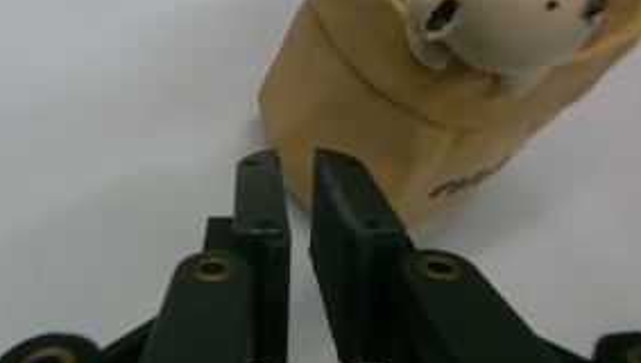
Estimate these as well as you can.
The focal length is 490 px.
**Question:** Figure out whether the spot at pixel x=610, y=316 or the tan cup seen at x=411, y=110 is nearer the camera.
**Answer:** That would be the tan cup seen at x=411, y=110.

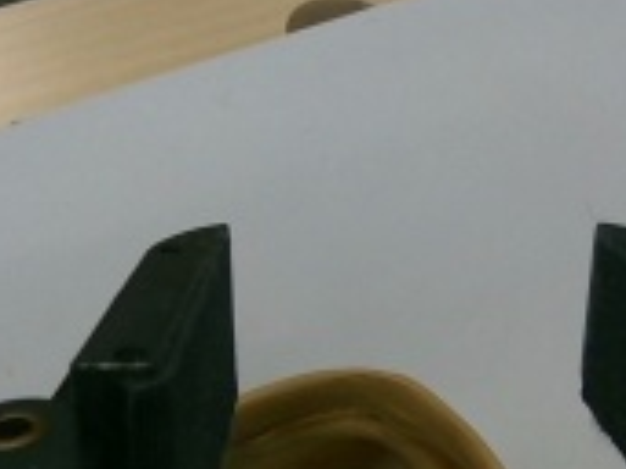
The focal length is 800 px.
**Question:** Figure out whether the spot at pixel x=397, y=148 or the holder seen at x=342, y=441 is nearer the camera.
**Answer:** That would be the holder seen at x=342, y=441.

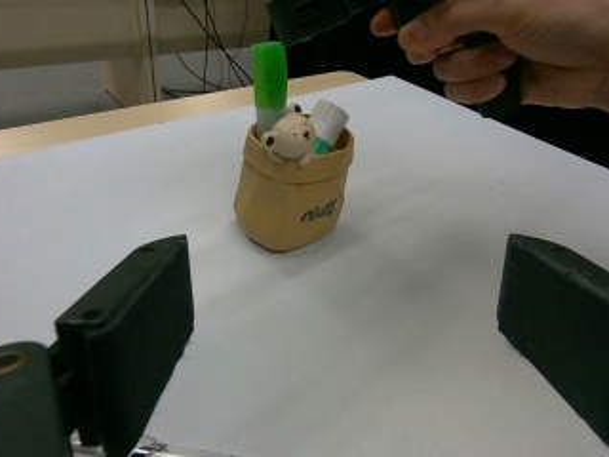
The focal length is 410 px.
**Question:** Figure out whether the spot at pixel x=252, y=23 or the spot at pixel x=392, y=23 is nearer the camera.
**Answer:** That would be the spot at pixel x=392, y=23.

